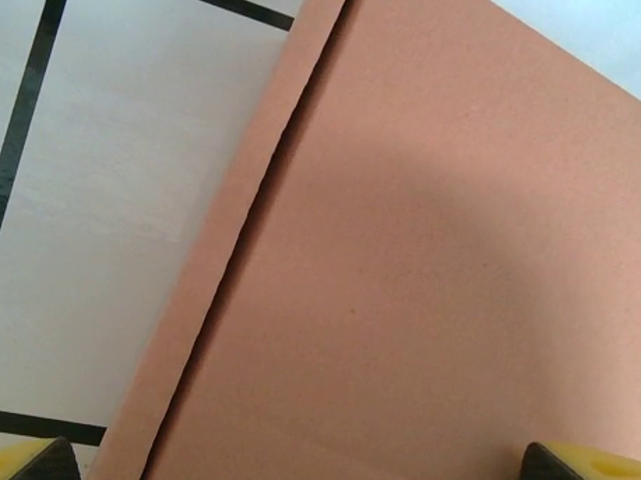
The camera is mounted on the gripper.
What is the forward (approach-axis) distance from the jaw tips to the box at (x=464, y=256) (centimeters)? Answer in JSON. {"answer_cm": 1.5}
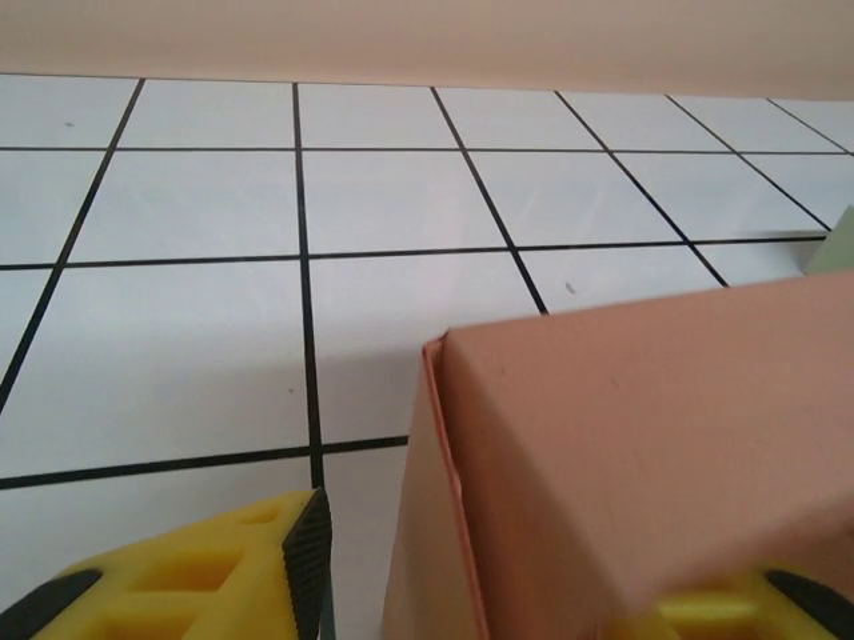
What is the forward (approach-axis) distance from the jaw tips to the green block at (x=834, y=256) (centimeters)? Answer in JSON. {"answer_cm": 17.3}
